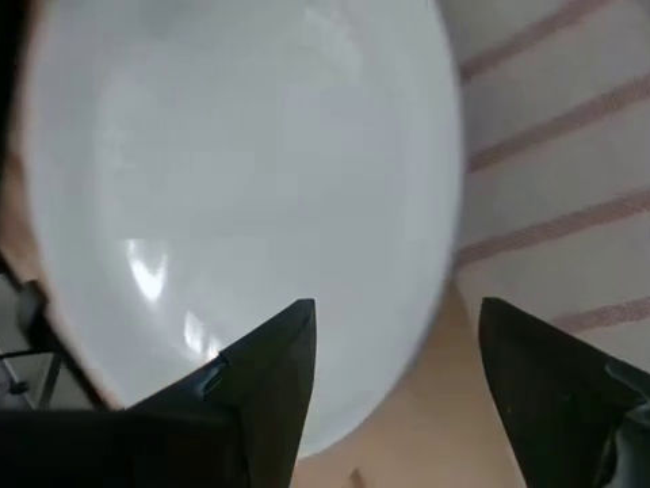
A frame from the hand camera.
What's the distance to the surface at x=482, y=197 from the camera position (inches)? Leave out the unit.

5.8

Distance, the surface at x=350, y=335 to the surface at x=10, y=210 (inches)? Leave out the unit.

14.2

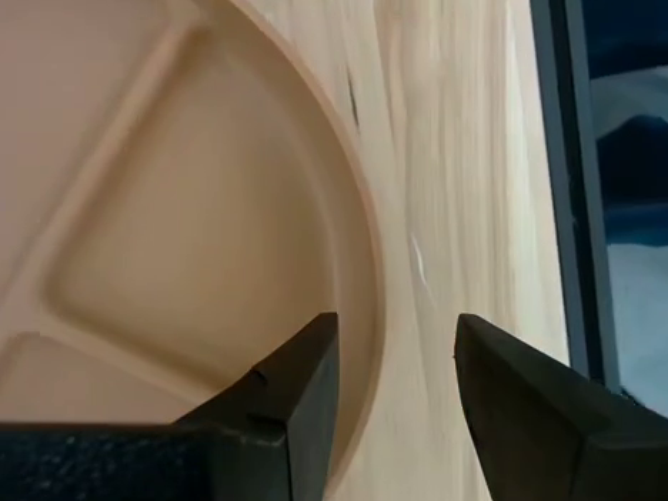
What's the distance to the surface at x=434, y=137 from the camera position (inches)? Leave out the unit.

5.5

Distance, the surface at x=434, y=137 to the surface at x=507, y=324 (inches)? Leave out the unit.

2.5

